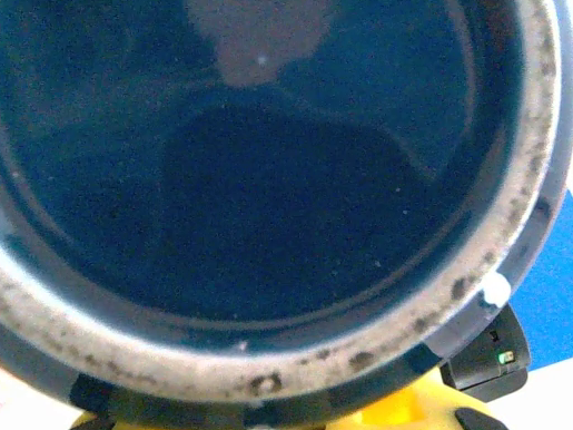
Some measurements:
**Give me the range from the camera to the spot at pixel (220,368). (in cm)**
Roughly 5.5 cm.

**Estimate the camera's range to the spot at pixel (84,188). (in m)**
It's roughly 0.070 m from the lens.

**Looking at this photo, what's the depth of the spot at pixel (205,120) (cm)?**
I'd say 6.7 cm.

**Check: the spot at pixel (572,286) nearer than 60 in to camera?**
yes

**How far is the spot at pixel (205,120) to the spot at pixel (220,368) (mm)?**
Approximately 36 mm.

